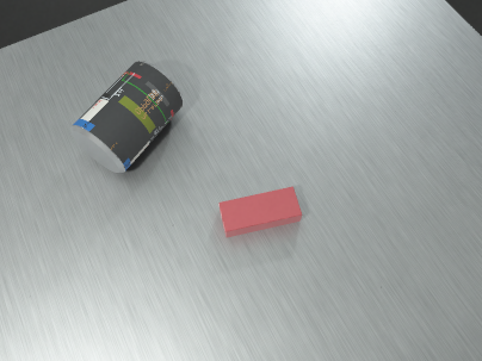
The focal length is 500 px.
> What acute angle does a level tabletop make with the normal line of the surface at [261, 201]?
90°
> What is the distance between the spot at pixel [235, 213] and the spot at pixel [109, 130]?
15.6 cm
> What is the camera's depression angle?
66°
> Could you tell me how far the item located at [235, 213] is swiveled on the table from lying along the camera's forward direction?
75°
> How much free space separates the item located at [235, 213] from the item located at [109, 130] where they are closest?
10.2 cm
